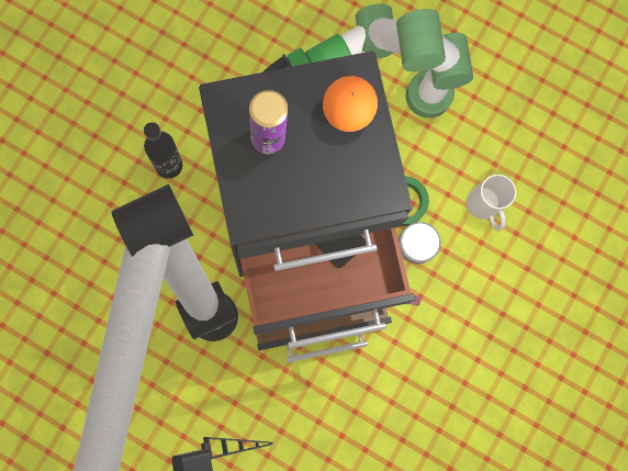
> Where along the depth axis is the can near column 419, row 243, counting from the camera? Tell me briefly.
It's 1.46 metres away.
> Where along the depth axis is the mug near column 495, row 195, counting from the camera? Tell me briefly.
It's 1.52 metres away.
> Where along the depth axis is the bottle near column 161, row 152, counting from the camera? Tell me briefly.
It's 1.32 metres away.
> Where along the depth axis is the spot at pixel column 242, row 389, counting from the camera? Tell me briefly.
It's 1.41 metres away.
